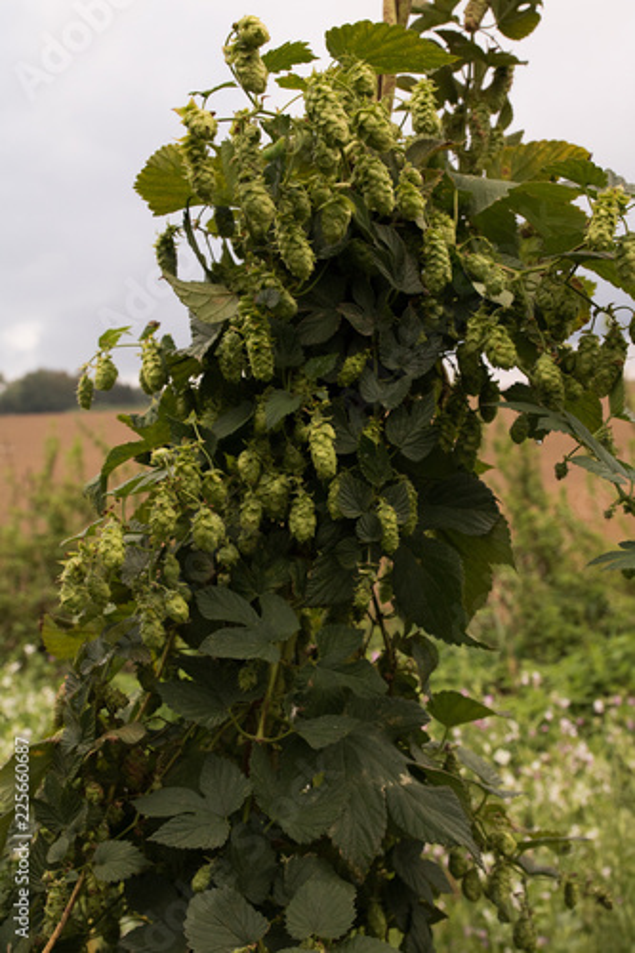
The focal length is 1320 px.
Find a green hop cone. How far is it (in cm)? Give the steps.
Position in the image: (258, 342)
Edge pixels: (246, 300), (266, 380)
Size in the image = √((266 - 246)² + (380 - 300)²) = 82 px
Physical size ≈ 4.3 cm
Depth = focal length × physical size / size in the image = 1320 × 4.3 / 82 = 69.2 cm
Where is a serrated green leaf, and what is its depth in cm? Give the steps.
Position in the image: (386, 48)
Edge pixels: (327, 37), (454, 60)
Size in the image = √((454 - 327)² + (60 - 37)²) = 129 px
Physical size ≈ 7.4 cm
Depth = focal length × physical size / size in the image = 1320 × 7.4 / 129 = 75.7 cm
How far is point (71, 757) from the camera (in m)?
0.767
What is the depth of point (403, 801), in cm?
73.0
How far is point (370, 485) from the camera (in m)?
0.725
